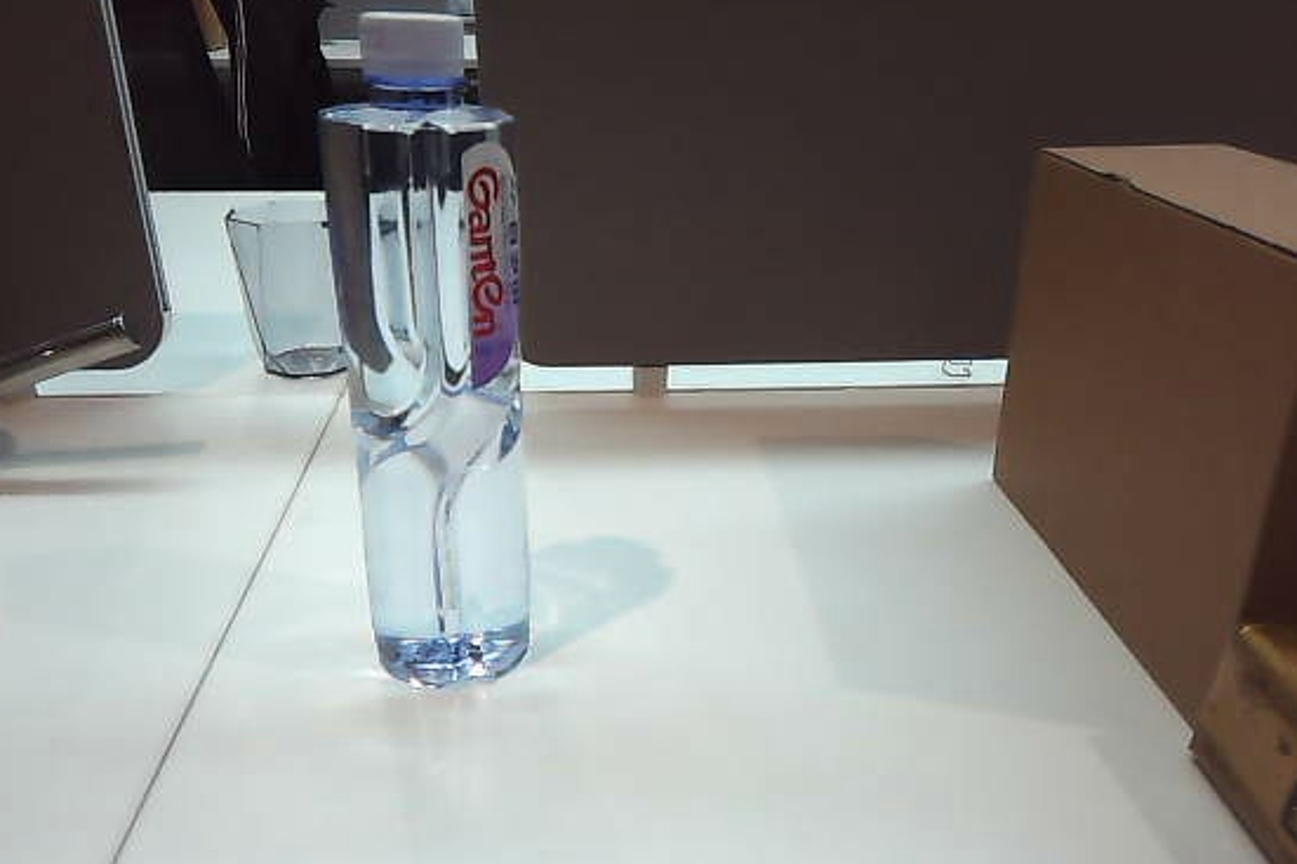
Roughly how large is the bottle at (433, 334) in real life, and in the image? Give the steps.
True size: about 23.3 cm
Edges: (404, 14), (466, 680)
Size in pixels = sqrt((466 - 404)^2 + (680 - 14)^2) = 669 px
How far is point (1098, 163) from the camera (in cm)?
46.9
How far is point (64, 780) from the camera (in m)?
0.367
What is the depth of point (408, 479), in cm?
37.7
